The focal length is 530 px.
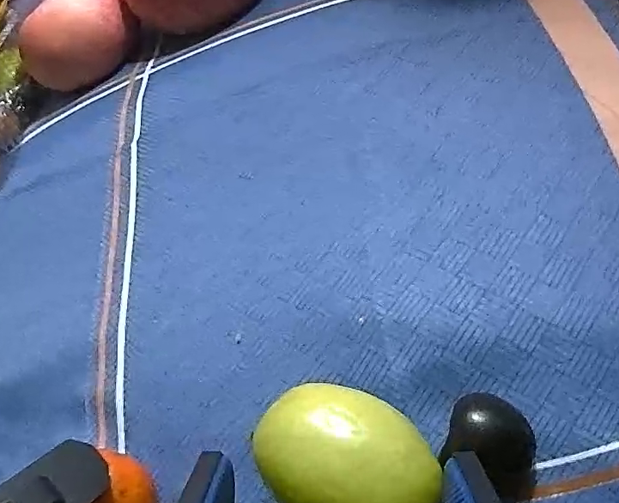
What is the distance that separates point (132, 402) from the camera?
181mm

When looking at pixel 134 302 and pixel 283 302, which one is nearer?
pixel 283 302

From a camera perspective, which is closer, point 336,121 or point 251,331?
point 251,331

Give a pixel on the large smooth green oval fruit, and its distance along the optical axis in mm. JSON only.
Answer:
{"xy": [347, 466], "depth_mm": 113}

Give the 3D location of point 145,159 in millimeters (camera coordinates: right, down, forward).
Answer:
(-76, -45, 237)

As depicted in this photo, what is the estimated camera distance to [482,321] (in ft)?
0.494

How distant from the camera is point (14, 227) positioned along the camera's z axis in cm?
25.6

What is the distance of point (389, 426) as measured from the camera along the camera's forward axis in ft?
0.394

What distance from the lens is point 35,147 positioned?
0.926 ft

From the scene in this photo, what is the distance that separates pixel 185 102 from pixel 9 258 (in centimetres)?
12.1

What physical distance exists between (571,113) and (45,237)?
0.241m

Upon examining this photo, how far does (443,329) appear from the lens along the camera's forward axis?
15.4 cm

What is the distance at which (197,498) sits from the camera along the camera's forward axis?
0.096 metres

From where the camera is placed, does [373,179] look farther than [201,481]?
Yes

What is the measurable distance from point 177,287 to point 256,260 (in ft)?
0.111

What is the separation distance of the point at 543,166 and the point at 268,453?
13.0 cm

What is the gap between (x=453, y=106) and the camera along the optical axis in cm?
19.2

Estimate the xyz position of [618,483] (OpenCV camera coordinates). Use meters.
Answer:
(0.085, 0.061, 0.116)
